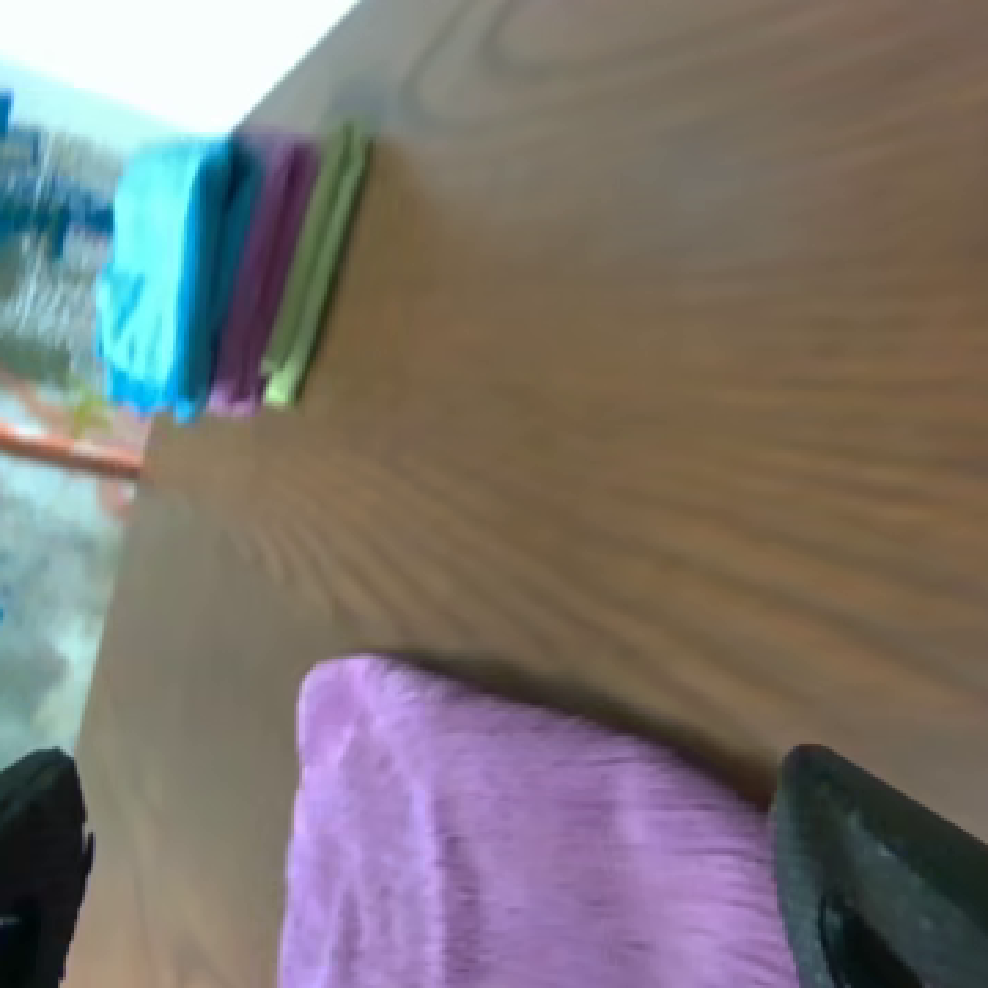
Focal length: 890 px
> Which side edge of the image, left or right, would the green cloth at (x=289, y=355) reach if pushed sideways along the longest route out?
right
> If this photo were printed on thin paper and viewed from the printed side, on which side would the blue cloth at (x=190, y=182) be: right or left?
left
